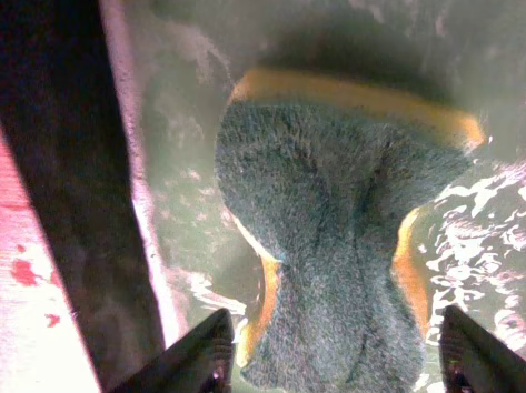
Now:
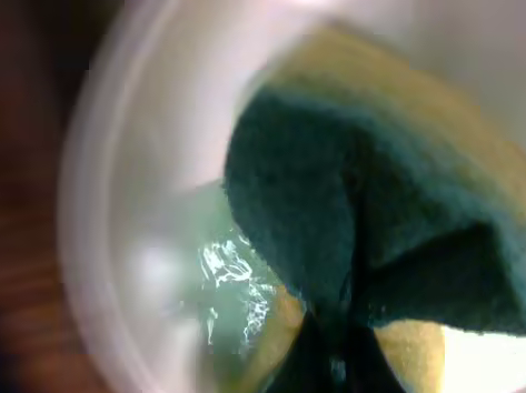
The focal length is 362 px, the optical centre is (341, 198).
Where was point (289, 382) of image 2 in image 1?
on the gripper
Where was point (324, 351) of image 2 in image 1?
on the gripper
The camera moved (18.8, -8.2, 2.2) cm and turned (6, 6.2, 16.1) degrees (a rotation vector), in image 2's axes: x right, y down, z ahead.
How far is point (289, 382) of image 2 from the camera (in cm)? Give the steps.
In image 1: it moves with the camera, so can't triangulate
Depth ≈ 5.9 cm
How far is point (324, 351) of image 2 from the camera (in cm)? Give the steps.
In image 1: it moves with the camera, so can't triangulate
Depth ≈ 7.1 cm
